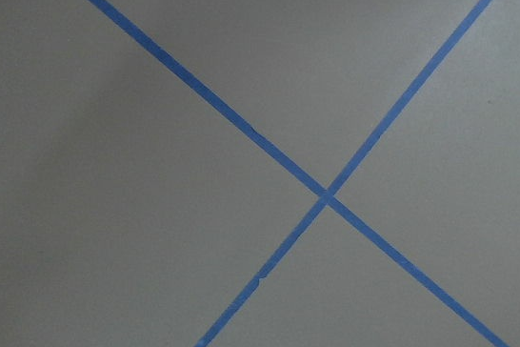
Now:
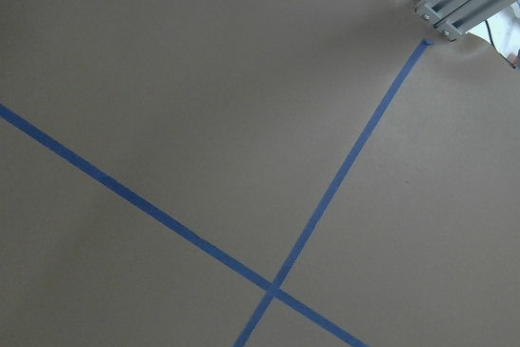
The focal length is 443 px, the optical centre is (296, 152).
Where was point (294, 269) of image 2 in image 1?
[352, 179]
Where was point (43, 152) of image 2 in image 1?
[96, 14]
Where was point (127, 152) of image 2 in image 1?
[186, 26]
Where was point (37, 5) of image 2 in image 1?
out of view
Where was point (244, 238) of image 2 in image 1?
[302, 139]
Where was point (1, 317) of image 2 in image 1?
[47, 185]
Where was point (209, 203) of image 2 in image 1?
[269, 95]
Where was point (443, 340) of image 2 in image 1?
[497, 274]
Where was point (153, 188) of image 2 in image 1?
[211, 70]
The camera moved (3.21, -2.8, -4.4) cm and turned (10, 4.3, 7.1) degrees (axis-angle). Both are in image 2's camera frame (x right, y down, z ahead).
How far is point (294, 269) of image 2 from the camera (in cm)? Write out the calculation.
Match in image 1: (352, 179)
Lens distortion: small
Corrected for the turn = (352, 179) rotated by (-10, -4.3, -7.1) degrees = (327, 252)
Disparity in x = 327 - 294 = 33 px
Pixels from centre = 327 - 296 = 31 px
Depth = (focal length * move right - pixels from centre * move ahead) / disparity = (443 * 3.21 - 31 * (-4.4)) / 33 = (1422.03 - (-136.4)) / 33 = 1558.43 / 33 = 47.2 cm
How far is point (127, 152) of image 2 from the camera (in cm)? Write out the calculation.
Match in image 1: (186, 26)
Lens distortion: small
Corrected for the turn = (186, 26) rotated by (-10, -4.3, -7.1) degrees = (144, 121)
Disparity in y = 121 - 152 = -31 px
Pixels from centre = 121 - 152 = -31 px
Depth = (focal length * move down - pixels from centre * move ahead) / disparity = (443 * (-2.8) - (-31) * (-4.4)) / (-31) = (-1240.4 - 136.4) / (-31) = -1376.8 / (-31) = 44.4 cm
